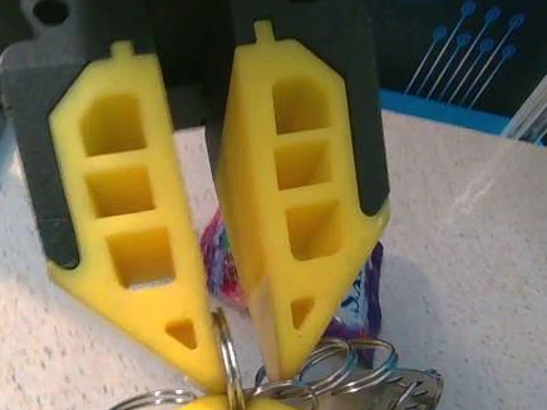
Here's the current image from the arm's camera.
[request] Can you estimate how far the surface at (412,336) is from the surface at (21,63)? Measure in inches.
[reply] 15.6 inches
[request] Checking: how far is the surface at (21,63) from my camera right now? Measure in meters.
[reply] 0.081 meters
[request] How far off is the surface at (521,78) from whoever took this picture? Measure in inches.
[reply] 30.1 inches
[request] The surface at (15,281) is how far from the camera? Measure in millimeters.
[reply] 337 millimeters
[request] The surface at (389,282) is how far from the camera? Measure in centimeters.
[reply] 45.7 centimeters
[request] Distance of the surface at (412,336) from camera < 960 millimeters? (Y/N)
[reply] Y
